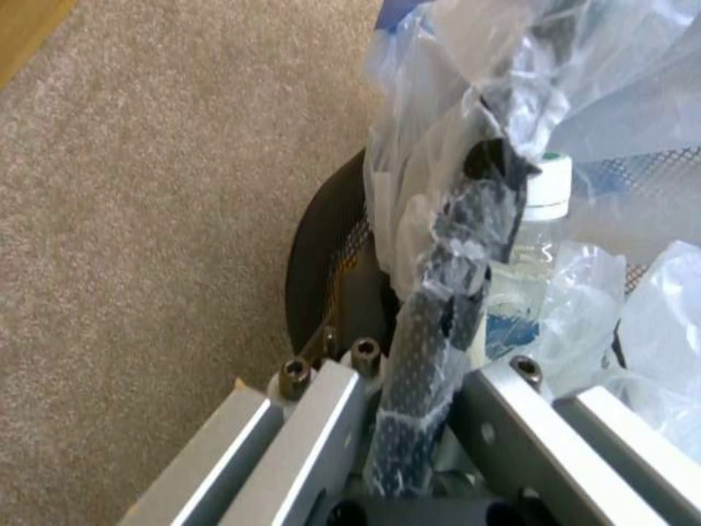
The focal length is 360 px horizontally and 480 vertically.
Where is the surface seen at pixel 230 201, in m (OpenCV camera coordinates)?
(-0.117, -0.047, 0.346)

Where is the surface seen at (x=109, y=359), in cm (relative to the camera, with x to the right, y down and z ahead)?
(-19.6, 5.7, 28.6)

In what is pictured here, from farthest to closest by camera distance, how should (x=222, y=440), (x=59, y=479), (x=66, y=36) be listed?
(x=66, y=36)
(x=59, y=479)
(x=222, y=440)

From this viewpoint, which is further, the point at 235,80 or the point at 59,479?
the point at 235,80

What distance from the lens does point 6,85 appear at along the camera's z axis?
0.299m

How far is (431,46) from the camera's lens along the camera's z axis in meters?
0.130

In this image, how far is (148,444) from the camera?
0.285 metres

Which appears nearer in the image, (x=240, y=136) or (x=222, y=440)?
(x=222, y=440)

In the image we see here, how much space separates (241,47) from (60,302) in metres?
0.255

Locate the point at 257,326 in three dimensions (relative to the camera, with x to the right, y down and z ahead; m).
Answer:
(-0.088, 0.043, 0.335)

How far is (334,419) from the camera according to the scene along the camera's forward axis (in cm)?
8.3

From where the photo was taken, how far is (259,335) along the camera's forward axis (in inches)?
13.17

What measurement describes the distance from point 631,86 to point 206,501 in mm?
163

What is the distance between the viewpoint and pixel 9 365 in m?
0.263

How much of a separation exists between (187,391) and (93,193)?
0.154m

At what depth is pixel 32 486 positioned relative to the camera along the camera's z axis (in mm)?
255

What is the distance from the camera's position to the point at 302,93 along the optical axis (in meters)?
0.406

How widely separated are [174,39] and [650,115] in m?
0.395

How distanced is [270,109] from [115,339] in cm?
22.4

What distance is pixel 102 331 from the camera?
288mm

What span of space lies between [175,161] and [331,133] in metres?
0.169

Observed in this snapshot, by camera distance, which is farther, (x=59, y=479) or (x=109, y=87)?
(x=109, y=87)

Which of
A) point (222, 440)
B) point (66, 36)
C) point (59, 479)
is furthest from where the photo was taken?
point (66, 36)
